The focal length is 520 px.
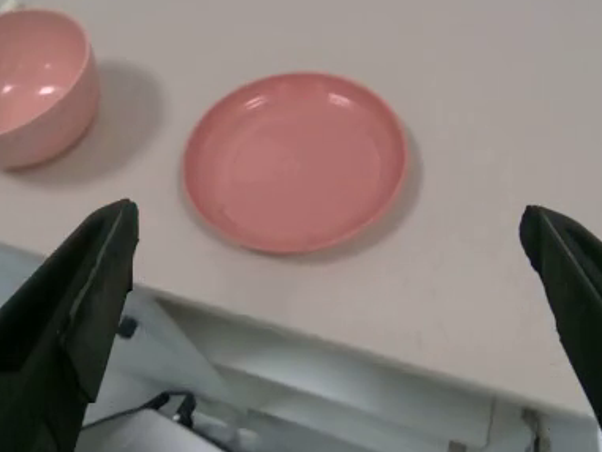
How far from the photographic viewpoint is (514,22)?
52.4cm

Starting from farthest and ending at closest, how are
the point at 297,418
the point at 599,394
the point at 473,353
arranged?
the point at 297,418 → the point at 473,353 → the point at 599,394

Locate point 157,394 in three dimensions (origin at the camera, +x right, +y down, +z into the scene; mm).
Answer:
(-318, 370, 1130)

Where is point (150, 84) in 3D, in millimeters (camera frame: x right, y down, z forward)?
(-147, -138, 504)

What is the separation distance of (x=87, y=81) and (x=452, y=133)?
0.306 m

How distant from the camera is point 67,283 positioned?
0.098 meters

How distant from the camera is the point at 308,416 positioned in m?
1.022

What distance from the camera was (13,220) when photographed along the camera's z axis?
428mm

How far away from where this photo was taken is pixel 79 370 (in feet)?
0.295

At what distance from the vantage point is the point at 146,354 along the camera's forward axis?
2.662 ft

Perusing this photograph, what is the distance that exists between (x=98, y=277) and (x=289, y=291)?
0.923 ft

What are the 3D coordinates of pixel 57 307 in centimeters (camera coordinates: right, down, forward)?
(-4.4, 1.5, 9.2)

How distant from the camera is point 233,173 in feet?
1.436

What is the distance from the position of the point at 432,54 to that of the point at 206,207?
0.267 metres

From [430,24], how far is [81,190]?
1.225 feet

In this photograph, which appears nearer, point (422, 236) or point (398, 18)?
point (422, 236)

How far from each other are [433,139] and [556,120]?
0.357ft

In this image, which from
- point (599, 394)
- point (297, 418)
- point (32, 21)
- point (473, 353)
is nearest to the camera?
point (599, 394)

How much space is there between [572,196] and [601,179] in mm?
30

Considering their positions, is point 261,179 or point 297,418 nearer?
point 261,179

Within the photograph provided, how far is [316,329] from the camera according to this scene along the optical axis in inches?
14.31

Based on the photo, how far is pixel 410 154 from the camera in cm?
44.1

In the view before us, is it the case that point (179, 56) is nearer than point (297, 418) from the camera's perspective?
Yes
